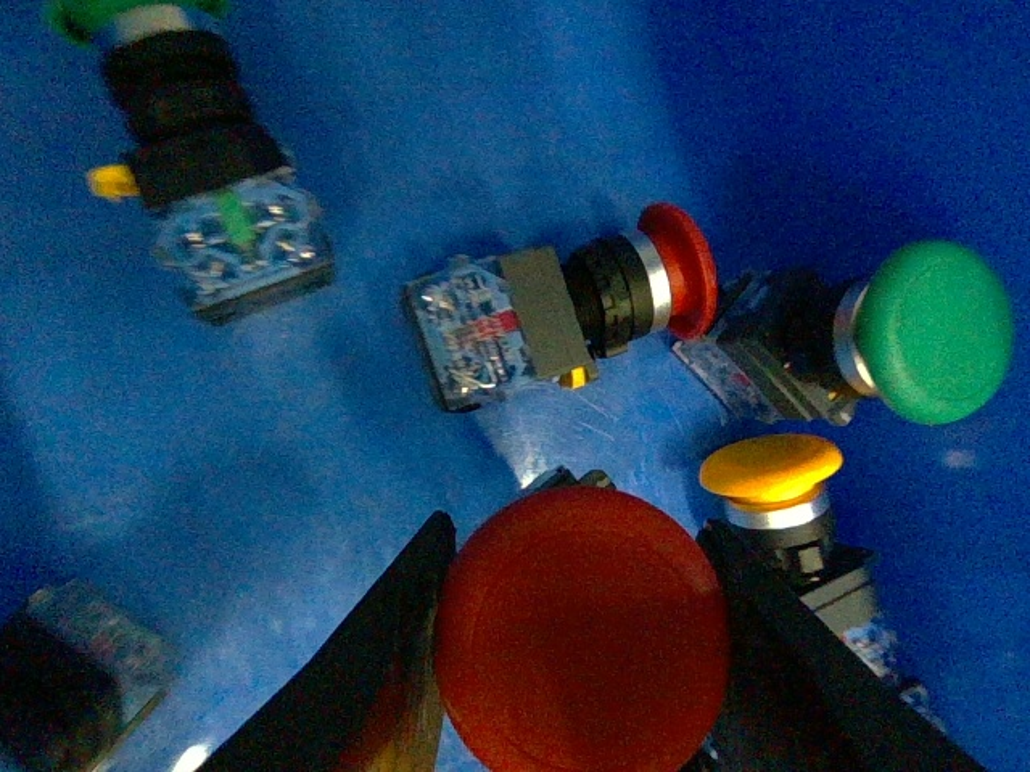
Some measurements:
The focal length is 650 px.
Operator: Suppose the red cap located at (x=585, y=639) is to be moved into the yellow cap located at (x=770, y=473)'s column of the photo. Is the needed shift toward the left?
Robot: No.
Operator: In the OpenGL convention, where the camera looks down the negative z axis, which object has the more negative z value, the yellow cap located at (x=770, y=473) or the red cap located at (x=585, y=639)?
Robot: The yellow cap.
Operator: If the photo were cut vertically halfway between the red cap located at (x=585, y=639) and the yellow cap located at (x=770, y=473), would the red cap located at (x=585, y=639) be on the right or left piece?
Robot: Left.
